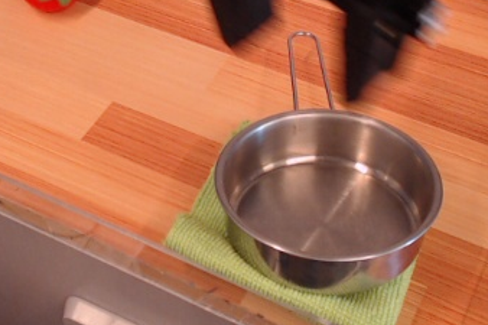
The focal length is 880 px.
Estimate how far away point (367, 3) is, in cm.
27.9
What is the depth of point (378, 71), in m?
0.29
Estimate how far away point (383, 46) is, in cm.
28.6
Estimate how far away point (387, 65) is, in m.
0.32
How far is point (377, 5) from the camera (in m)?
0.28
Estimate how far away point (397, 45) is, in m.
0.31
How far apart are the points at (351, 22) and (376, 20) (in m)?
0.01
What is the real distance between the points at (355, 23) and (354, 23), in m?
0.001
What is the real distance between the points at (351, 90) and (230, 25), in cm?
5.6
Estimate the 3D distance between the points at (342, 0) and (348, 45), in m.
0.02
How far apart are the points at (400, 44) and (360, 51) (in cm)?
2.7
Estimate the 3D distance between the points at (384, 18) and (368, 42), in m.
0.01
